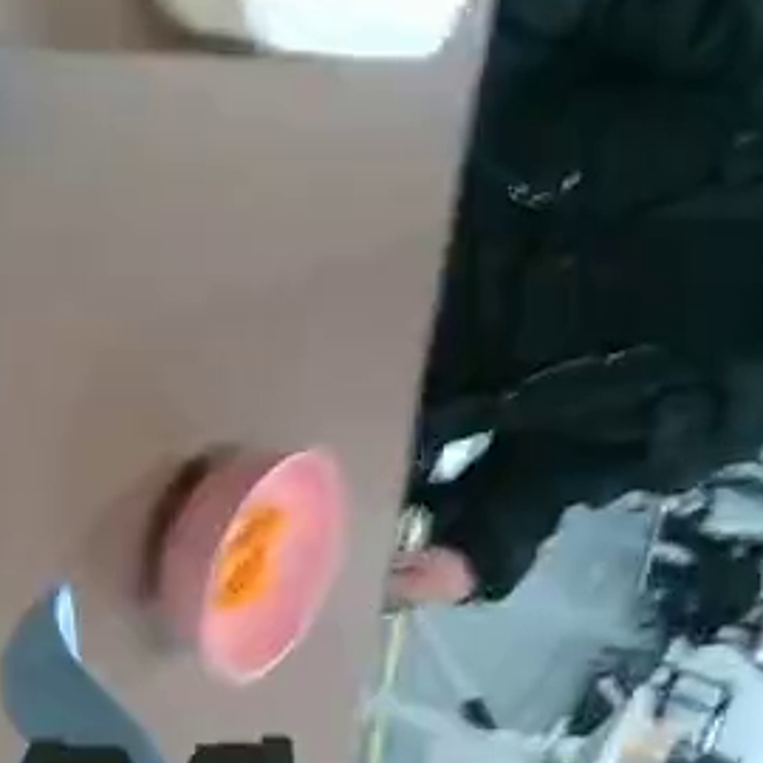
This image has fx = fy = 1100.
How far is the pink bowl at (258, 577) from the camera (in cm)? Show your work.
Real size ~ 12.9 cm
Edge pixels: (201, 652), (300, 452)
Size in pixels = sqrt((300 - 201)**2 + (652 - 452)**2) = 223 px
Distance = focal length * real size / size in pixels = 1100 * 12.9 / 223 = 63.6 cm
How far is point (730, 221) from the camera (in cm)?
111.9
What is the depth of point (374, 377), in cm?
79.4
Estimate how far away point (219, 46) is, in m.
0.532
